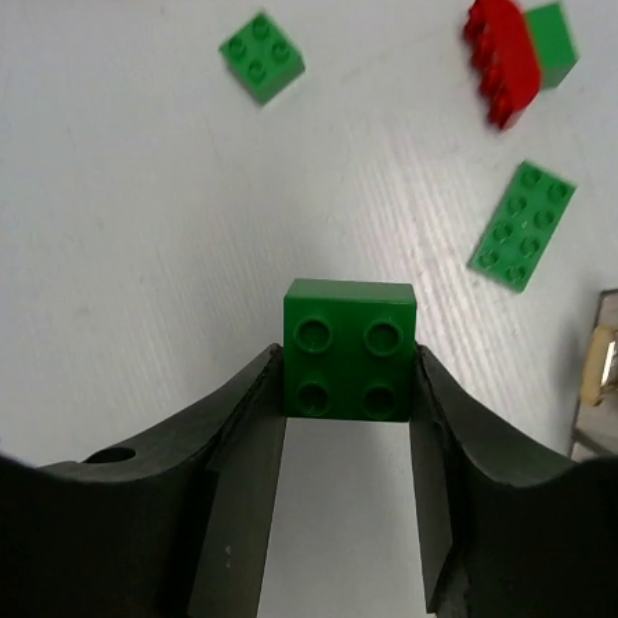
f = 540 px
[INFO] larger camera distance the dark green four-stud lego at x=349, y=349 or the red brick at x=494, y=57: The red brick
[INFO] breadth of the dark green four-stud lego at x=349, y=349: 1.2 in
[INFO] distance camera to the small green brick at x=261, y=57: 11.0 in
[INFO] d(the small green brick at x=261, y=57, the flat green plate at x=523, y=224): 6.3 in
